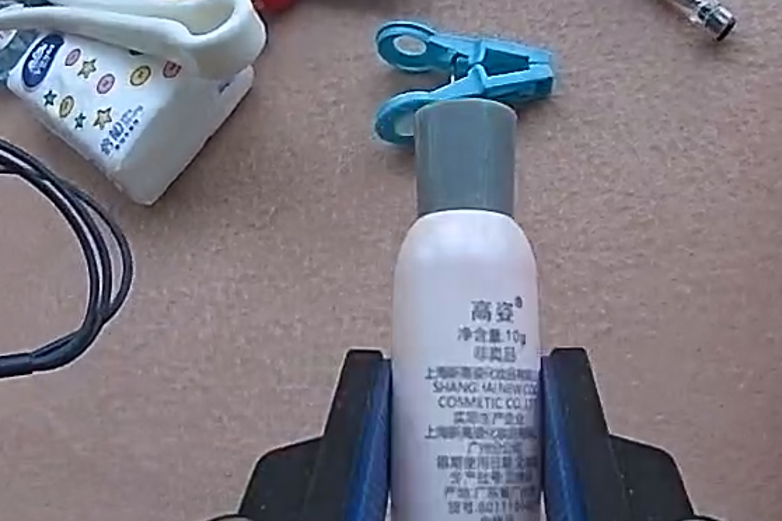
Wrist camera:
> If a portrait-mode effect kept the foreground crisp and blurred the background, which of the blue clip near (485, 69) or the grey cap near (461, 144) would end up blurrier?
The blue clip
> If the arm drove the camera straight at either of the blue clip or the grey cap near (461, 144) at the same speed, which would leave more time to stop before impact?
The blue clip
